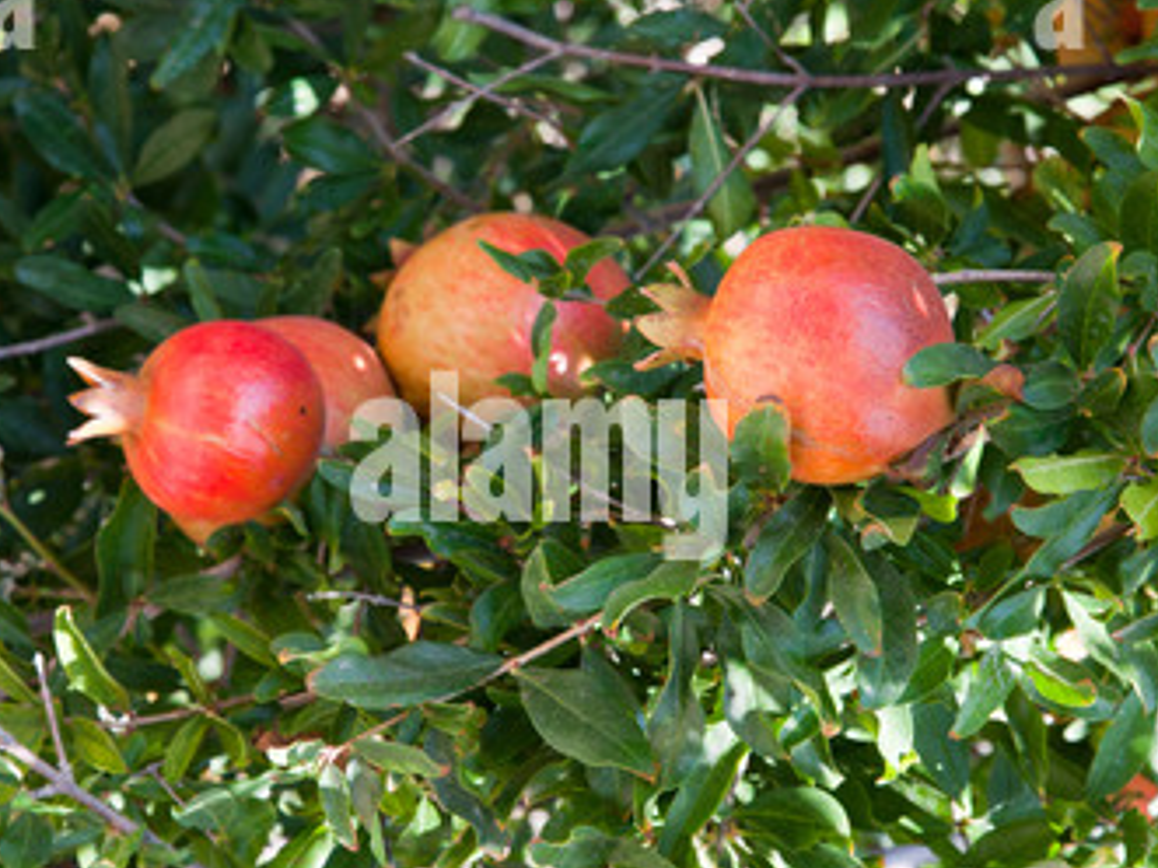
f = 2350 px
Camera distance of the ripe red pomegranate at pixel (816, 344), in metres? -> Looks like 0.730 metres.
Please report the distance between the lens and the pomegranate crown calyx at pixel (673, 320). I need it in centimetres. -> Looks like 77.2 centimetres.
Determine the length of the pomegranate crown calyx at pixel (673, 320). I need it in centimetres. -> Approximately 3.1 centimetres.
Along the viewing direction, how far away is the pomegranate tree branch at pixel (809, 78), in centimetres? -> About 89.9 centimetres.
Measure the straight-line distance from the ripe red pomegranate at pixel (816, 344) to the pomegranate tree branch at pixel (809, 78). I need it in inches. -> roughly 8.0 inches
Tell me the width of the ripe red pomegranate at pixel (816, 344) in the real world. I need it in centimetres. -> Best guess: 7.8 centimetres.
